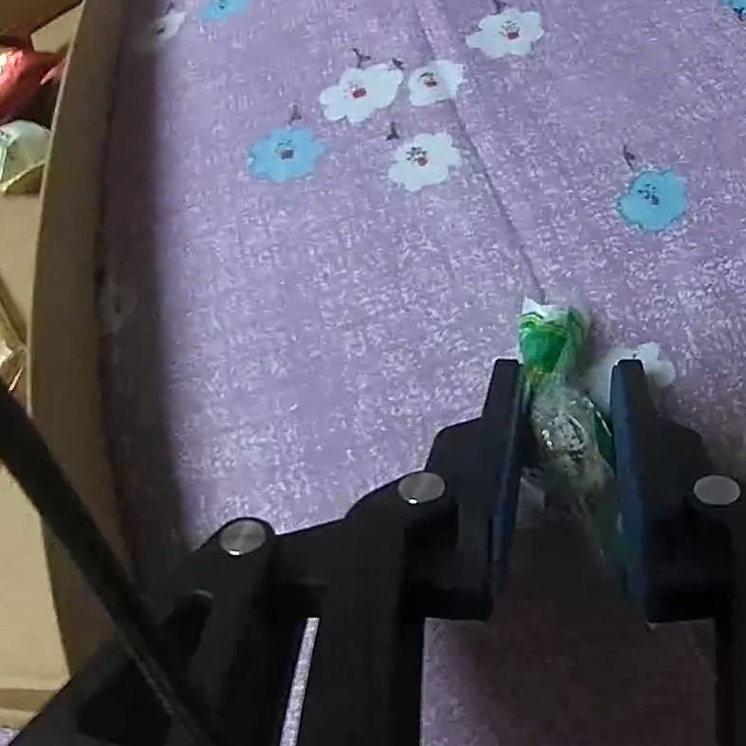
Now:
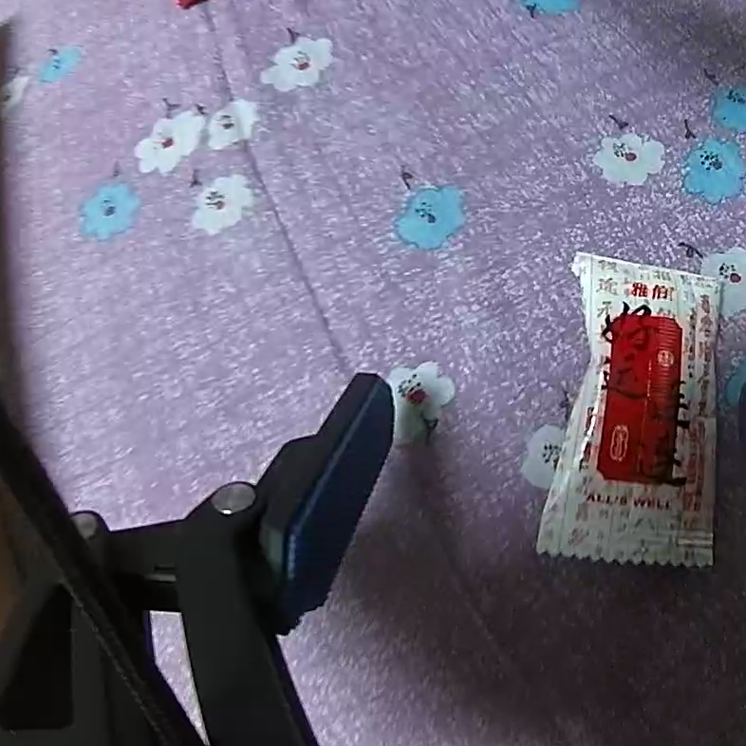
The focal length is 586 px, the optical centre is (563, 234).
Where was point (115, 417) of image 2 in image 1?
[279, 370]
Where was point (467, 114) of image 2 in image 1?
[686, 104]
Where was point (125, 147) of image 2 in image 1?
[307, 92]
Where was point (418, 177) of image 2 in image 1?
[640, 159]
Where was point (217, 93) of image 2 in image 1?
[417, 50]
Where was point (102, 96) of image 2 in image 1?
[278, 39]
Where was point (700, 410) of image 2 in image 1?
out of view
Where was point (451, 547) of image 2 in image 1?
hidden
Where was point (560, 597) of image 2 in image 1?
out of view
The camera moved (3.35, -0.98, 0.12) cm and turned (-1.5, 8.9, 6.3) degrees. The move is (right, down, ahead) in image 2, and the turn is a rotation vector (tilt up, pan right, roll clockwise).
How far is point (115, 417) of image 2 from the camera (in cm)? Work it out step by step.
In image 1: (279, 370)
Lens distortion: too large to triangulate
Depth ≈ 11.4 cm
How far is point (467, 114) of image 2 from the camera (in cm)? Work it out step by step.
In image 1: (686, 104)
Lens distortion: small
Corrected for the turn = (686, 104) rotated by (1.5, -8.9, -6.3) degrees = (578, 83)
Shift in x = 578 − 467 = 111 px
Pixels from centre = 578 − 563 = 15 px
Depth = (focal length × move right − pixels from centre × move ahead) / shift = (586 × 3.35 − 15 × 0.12) / 111 = (1963.1 − 1.8) / 111 = 1961.3 / 111 = 17.7 cm
